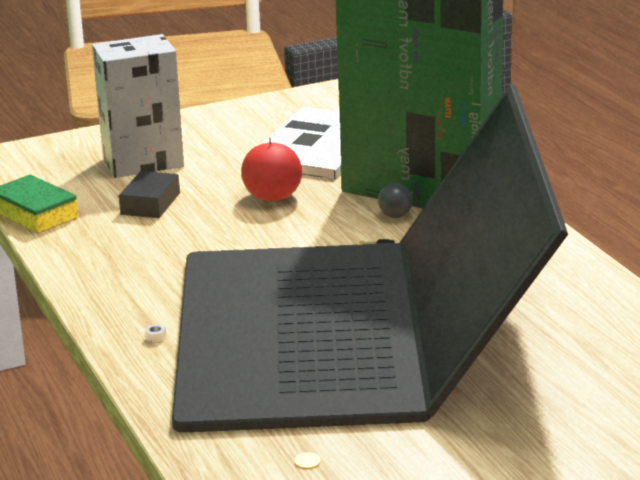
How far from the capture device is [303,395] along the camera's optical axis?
5.360 feet

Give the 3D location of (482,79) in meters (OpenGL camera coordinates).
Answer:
(0.179, 0.176, -1.913)

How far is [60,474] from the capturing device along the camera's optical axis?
121.10 inches

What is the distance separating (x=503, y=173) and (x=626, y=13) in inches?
140.92

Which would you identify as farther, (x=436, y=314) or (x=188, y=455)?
(x=436, y=314)

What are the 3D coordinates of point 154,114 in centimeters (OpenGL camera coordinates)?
(-20.0, 15.2, -210.8)

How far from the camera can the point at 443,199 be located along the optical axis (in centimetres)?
185.1

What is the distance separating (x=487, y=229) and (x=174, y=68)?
56.2cm

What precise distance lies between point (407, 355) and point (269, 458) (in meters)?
0.20

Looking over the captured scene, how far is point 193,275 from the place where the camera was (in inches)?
73.27

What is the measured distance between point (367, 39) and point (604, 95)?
107.40 inches

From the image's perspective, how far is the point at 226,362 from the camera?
1694mm

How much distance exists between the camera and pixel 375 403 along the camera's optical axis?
1.62 m

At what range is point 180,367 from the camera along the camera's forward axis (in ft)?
5.54

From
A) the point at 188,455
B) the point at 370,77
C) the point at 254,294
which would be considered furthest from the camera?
the point at 370,77

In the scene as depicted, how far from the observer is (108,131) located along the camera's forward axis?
2105mm

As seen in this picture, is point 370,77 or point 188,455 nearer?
point 188,455

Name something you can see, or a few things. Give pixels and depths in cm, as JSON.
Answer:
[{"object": "box", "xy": [138, 105], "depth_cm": 209.6}, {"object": "sponge", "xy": [37, 203], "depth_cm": 199.8}]
